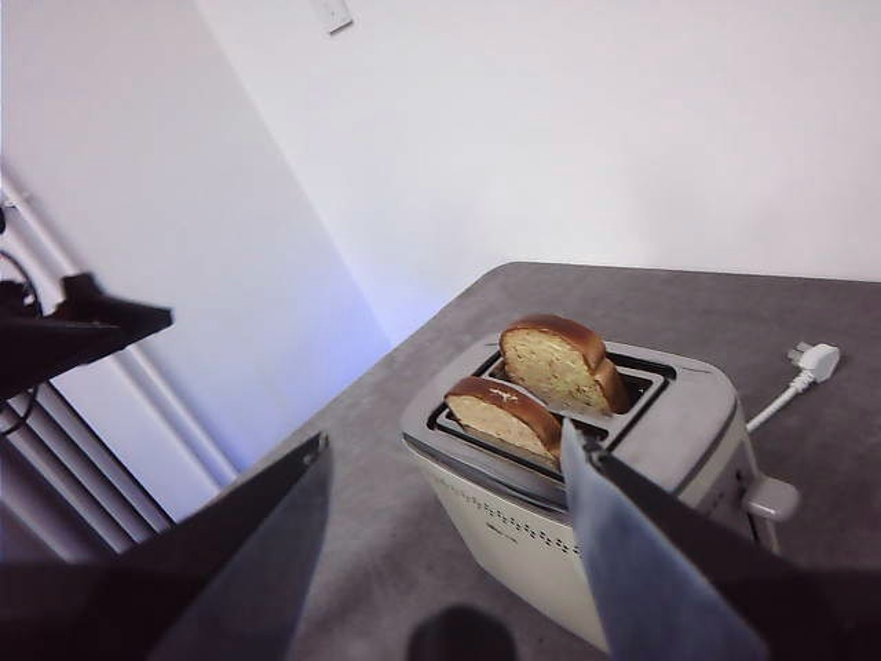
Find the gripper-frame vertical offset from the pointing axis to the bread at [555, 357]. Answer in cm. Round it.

12 cm down.

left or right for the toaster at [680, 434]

Right.

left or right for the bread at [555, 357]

Right.

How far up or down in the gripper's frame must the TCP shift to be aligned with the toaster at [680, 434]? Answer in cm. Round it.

13 cm down.

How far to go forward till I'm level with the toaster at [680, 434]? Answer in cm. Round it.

21 cm.

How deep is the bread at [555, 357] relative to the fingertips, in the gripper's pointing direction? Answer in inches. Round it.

12 in.

